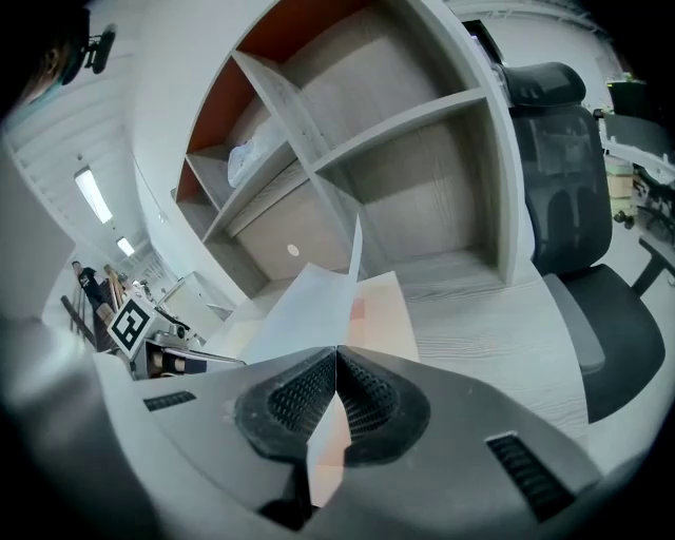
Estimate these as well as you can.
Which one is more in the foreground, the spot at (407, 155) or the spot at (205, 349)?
spot at (407, 155)
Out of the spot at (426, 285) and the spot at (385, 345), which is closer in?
spot at (385, 345)
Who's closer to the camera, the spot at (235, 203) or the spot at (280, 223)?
spot at (235, 203)
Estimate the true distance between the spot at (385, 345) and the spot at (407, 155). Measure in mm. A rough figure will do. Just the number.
334
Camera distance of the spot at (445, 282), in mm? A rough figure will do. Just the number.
271
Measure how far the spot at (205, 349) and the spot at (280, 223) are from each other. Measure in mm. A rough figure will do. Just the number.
584
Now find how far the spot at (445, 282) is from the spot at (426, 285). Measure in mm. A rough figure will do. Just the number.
37
